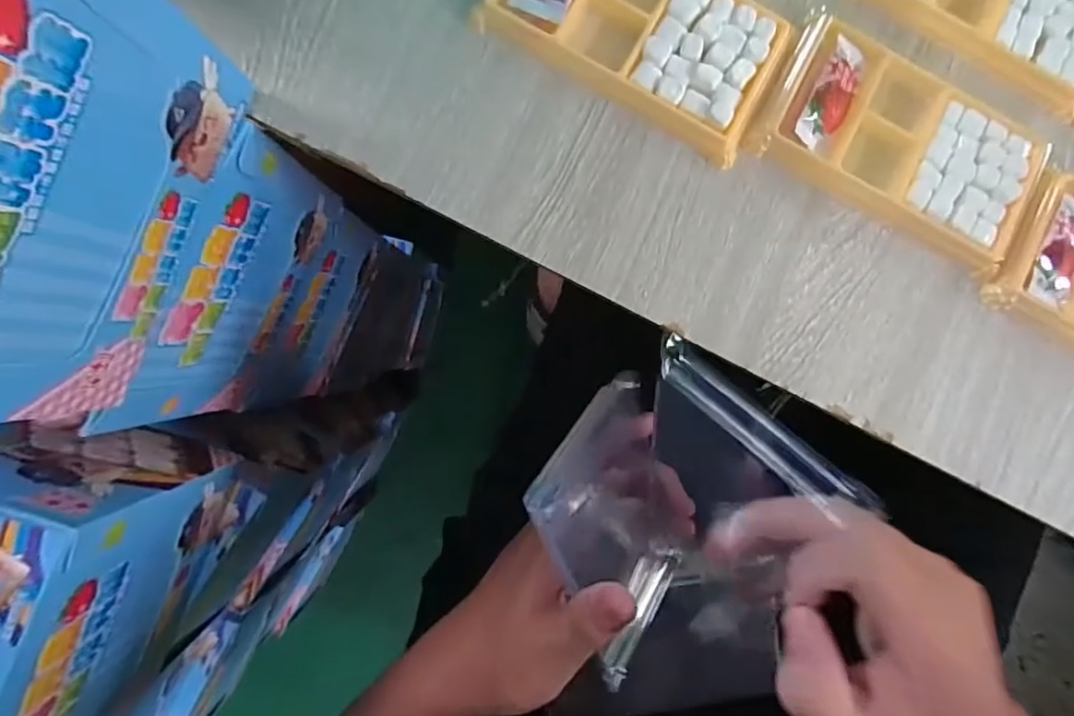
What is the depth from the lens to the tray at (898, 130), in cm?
27.6
